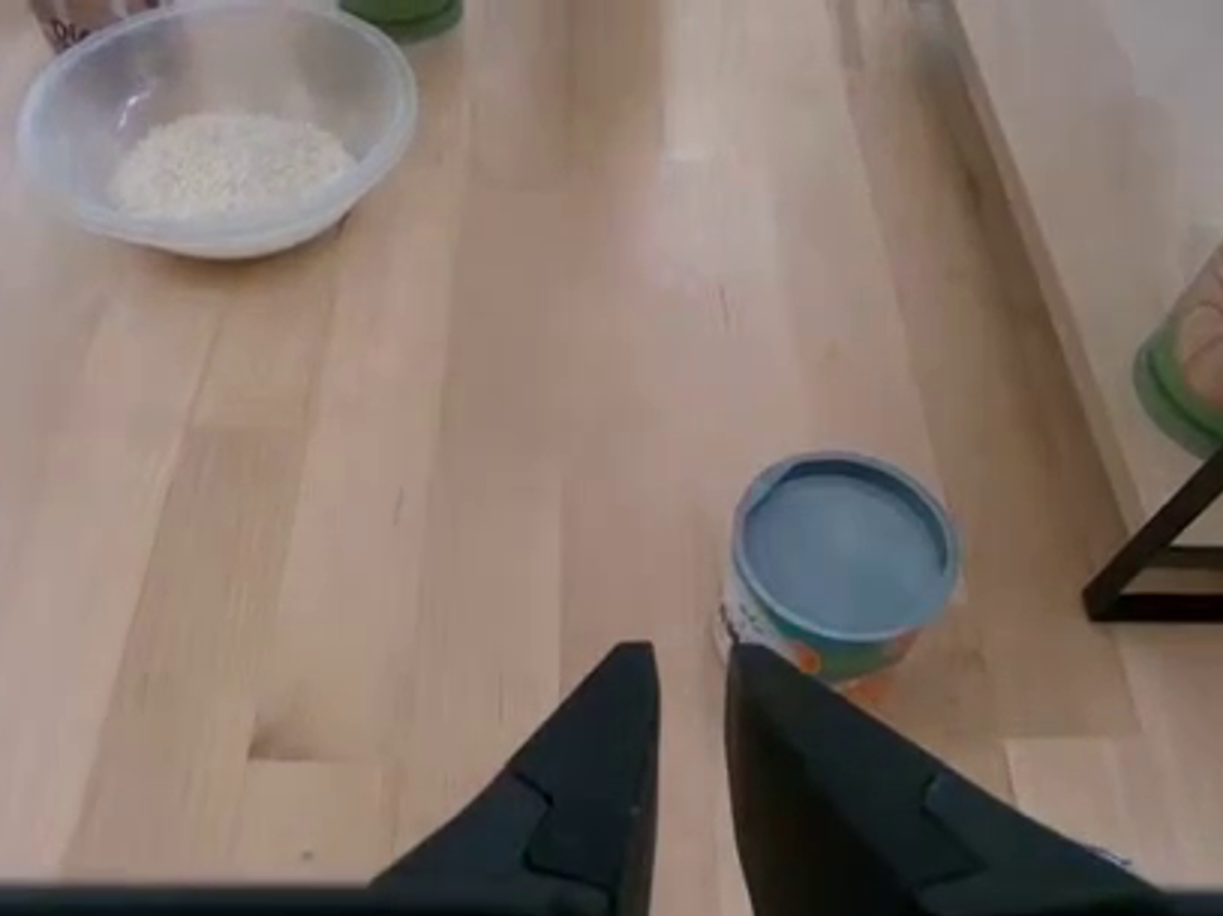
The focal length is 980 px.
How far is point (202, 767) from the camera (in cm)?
29.4
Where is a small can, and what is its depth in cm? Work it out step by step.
Location: (842, 551)
Endpoints: (735, 533), (943, 603)
Apparent span = sqrt((943 - 735)^2 + (603 - 533)^2) = 219 px
Actual span: about 6.1 cm
Depth = focal length * actual span / apparent span = 980 * 6.1 / 219 = 27.3 cm
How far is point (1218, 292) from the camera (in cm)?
28.9
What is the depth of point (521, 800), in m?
0.07
